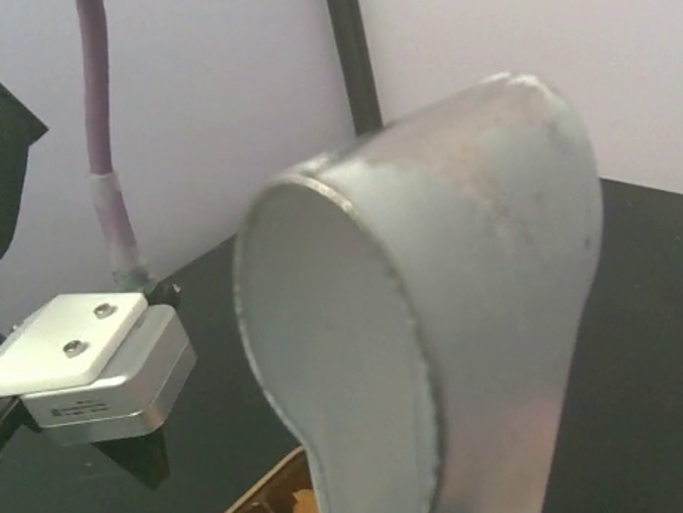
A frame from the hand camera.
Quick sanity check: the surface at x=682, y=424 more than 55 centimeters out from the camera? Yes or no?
No
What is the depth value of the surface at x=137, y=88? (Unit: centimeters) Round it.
68
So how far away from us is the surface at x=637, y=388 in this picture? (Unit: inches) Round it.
16
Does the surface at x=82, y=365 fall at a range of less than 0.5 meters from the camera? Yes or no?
Yes
